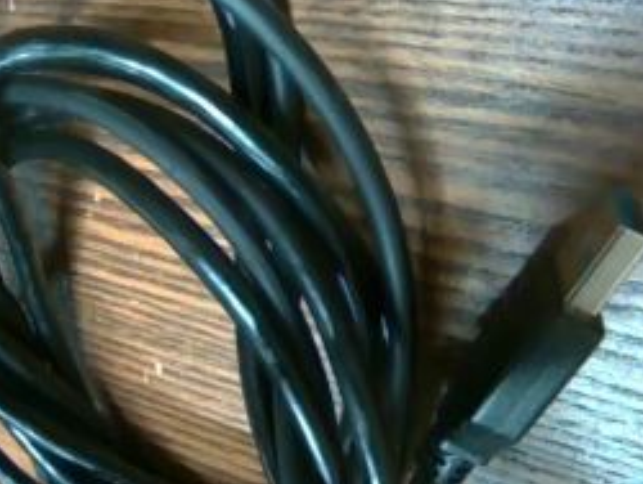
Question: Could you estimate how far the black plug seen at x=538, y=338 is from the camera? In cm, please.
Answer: 10.3

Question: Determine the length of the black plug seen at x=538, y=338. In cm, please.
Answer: 4.1

